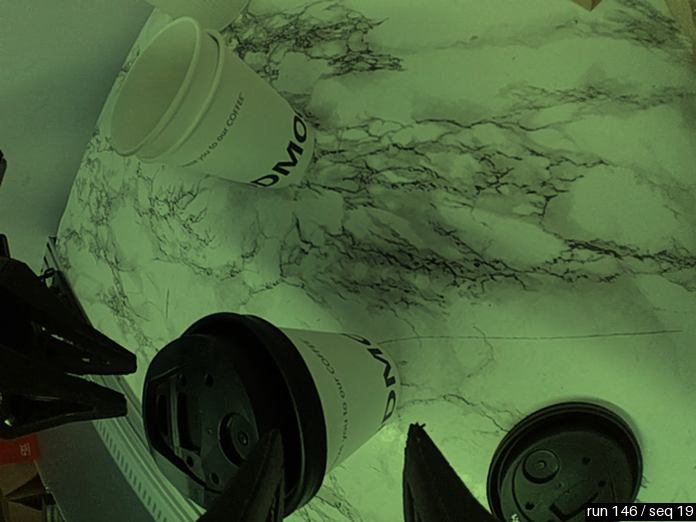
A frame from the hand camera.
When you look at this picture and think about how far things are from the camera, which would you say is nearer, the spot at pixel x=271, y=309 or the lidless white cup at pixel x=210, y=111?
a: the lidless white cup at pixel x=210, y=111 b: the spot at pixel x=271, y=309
a
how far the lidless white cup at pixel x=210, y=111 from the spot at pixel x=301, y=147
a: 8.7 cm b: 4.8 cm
a
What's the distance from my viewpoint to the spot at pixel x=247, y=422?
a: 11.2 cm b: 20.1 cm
a
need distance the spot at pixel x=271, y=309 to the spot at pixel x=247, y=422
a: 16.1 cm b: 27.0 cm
a
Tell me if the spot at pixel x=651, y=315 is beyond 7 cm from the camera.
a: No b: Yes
b
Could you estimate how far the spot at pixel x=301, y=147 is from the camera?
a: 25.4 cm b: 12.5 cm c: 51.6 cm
a
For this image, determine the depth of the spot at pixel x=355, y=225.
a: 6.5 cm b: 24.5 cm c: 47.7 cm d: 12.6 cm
b
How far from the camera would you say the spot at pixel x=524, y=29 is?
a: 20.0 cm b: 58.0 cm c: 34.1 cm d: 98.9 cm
a
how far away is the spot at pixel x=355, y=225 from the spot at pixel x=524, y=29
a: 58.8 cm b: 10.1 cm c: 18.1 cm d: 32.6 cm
c
